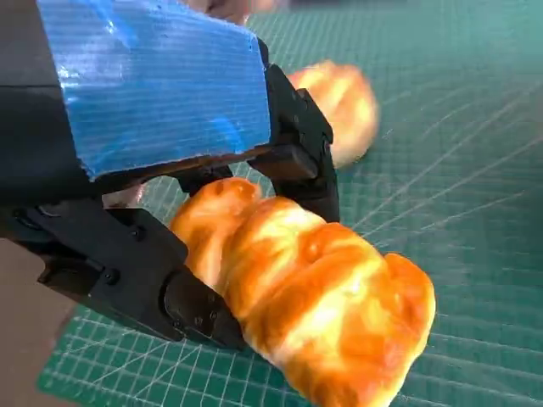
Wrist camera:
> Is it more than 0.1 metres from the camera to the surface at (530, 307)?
Yes
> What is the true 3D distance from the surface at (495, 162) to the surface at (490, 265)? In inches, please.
3.0
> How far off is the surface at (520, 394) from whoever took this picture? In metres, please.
0.138
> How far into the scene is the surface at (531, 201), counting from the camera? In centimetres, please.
19.0
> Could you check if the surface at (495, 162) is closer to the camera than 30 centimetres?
Yes
